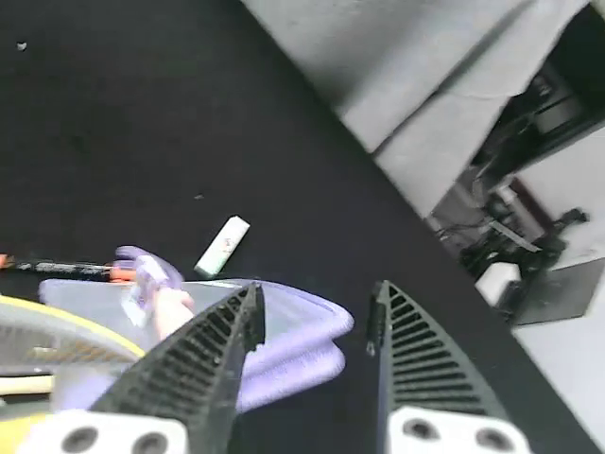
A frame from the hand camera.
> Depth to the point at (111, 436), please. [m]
Somewhere near 0.071 metres.
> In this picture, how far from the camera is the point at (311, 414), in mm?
The depth is 386 millimetres.
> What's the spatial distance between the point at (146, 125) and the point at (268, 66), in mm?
It comes to 171 millimetres.
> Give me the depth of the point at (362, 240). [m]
Maybe 0.477 metres.
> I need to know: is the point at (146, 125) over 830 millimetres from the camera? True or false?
False.
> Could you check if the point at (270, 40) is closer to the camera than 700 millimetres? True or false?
True.
